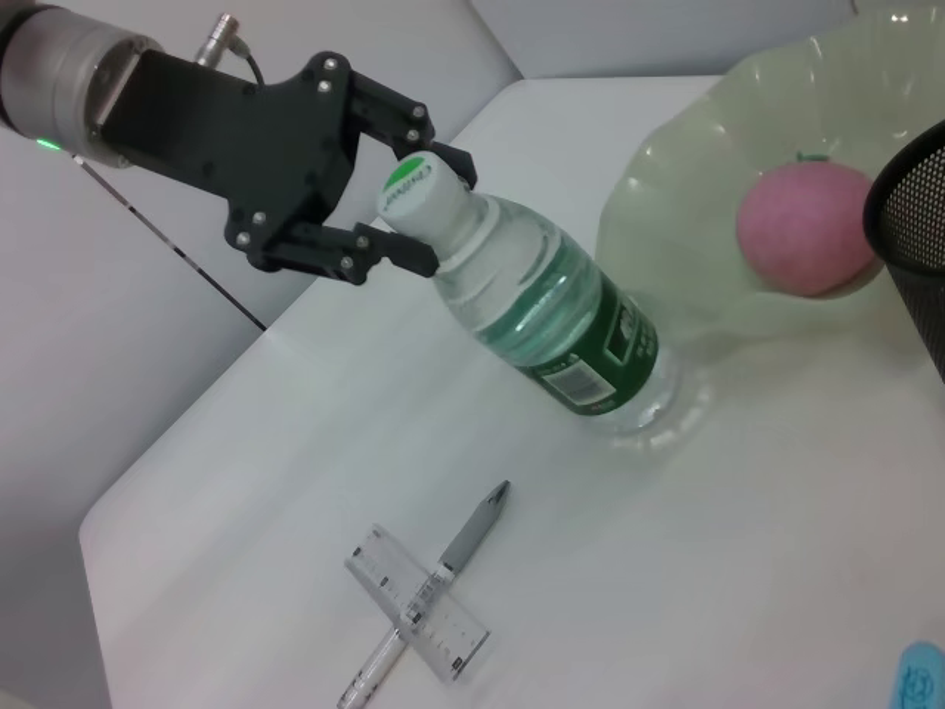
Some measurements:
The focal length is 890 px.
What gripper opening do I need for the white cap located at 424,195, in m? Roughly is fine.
0.03 m
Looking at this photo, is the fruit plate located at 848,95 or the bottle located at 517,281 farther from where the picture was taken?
the fruit plate
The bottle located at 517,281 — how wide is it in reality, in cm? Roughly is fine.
6 cm
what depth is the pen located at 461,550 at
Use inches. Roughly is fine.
18 in
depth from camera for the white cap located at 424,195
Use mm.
354 mm
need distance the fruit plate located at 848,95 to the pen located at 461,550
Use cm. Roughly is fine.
32 cm
